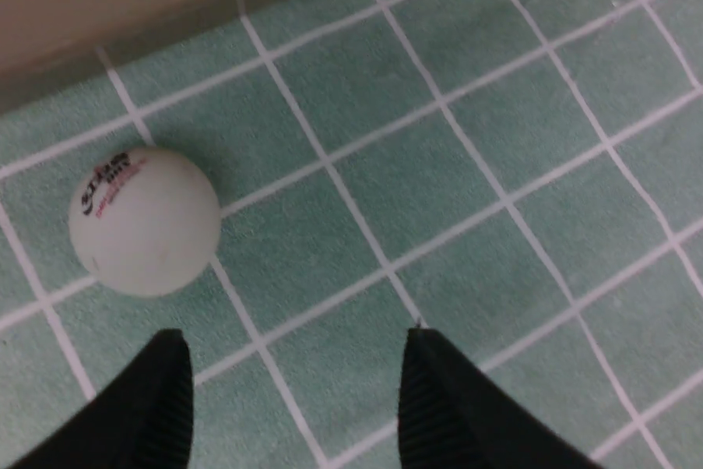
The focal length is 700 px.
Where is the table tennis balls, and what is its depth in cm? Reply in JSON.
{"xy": [144, 222], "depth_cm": 17.8}
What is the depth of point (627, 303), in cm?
23.7
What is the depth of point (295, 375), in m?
0.21
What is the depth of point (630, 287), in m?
0.24
